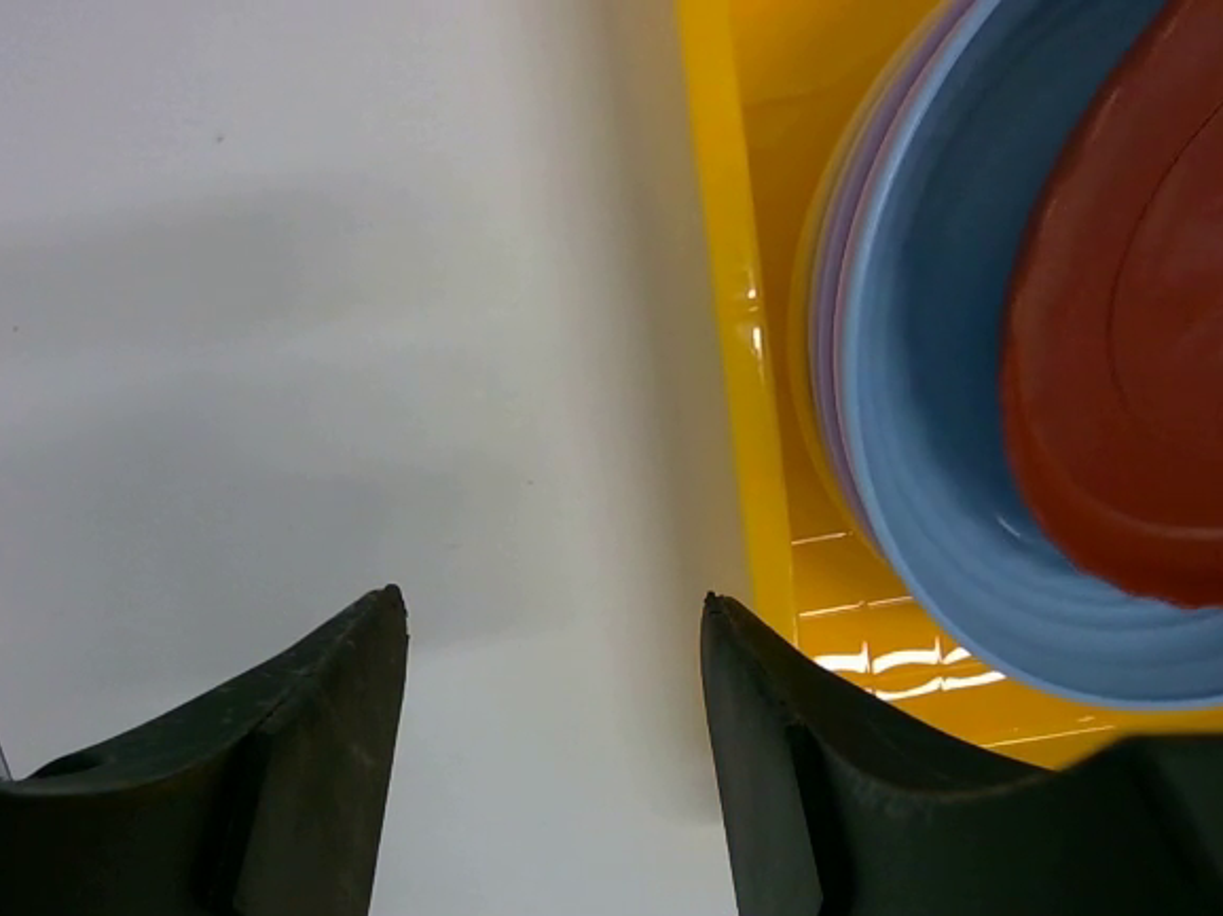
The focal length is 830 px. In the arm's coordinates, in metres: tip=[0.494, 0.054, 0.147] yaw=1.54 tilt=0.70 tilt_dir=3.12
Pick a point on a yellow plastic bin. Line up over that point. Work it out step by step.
Yellow plastic bin: pixel (783, 72)
Spot straight below the gripper: (579, 496)
Offset right in the picture ≈ 0.063 m
Offset up in the picture ≈ 0.128 m
Picture right, in the arm's axes = (cos(yaw), sin(yaw)) = (cos(1.54), sin(1.54)) = (0.031, 1.000)
Picture up, in the arm's axes = (-sin(yaw), cos(yaw)) = (-1.000, 0.031)
Move = offset right × picture right + offset up × picture up = 0.063 × (0.031, 1.000) + 0.128 × (-1.000, 0.031) = (-0.126, 0.067) m
New position = tip + move = (0.494, 0.054) + (-0.126, 0.067) = (0.368, 0.121) m
Distance to move = √((-0.126)² + 0.067²) = 0.143 m
Lined up before moving (within 0.02 m)? 0.143 ≥ 0.02, so no
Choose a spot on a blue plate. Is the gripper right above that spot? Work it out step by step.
Blue plate: pixel (976, 138)
Spot straight below the gripper: (579, 496)
Offset right in the picture ≈ 0.087 m
Offset up in the picture ≈ 0.090 m
Picture right, in the arm's axes = (cos(yaw), sin(yaw)) = (cos(1.54), sin(1.54)) = (0.031, 1.000)
Picture up, in the arm's axes = (-sin(yaw), cos(yaw)) = (-1.000, 0.031)
Move = offset right × picture right + offset up × picture up = 0.087 × (0.031, 1.000) + 0.090 × (-1.000, 0.031) = (-0.087, 0.090) m
New position = tip + move = (0.494, 0.054) + (-0.087, 0.090) = (0.407, 0.144) m
Distance to move = √((-0.087)² + 0.090²) = 0.125 m
Lined up (within 0.02 m)? 0.125 ≥ 0.02, so no
